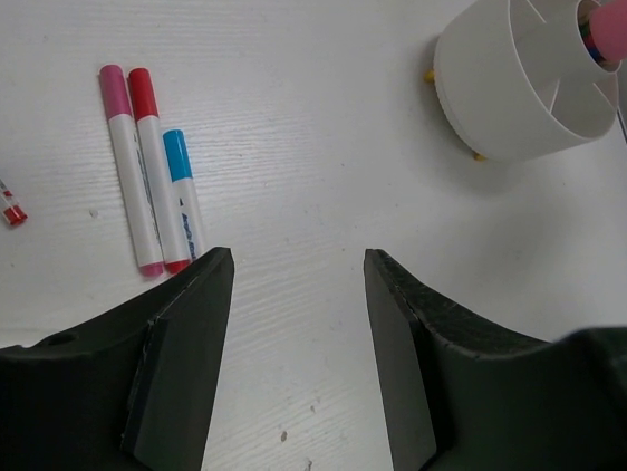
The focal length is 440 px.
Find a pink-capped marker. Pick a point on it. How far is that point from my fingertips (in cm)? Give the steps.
Where the fingertips would meet: at (297, 257), depth ≈ 14.9 cm
Pink-capped marker: at (124, 135), depth ≈ 24.2 cm
Forward = object depth − fingertip depth = 24.2 − 14.9 = 9.3 cm
Right of the fingertips ≈ -10.0 cm
Down from the fingertips ≈ -5.7 cm
Straight-line distance = √(forward² + right² + down²) = √(9.3² + (-10.0)² + (-5.7)²) = 14.8 cm
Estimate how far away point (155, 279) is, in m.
0.244
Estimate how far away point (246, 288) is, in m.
0.271
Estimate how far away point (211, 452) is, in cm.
24.2
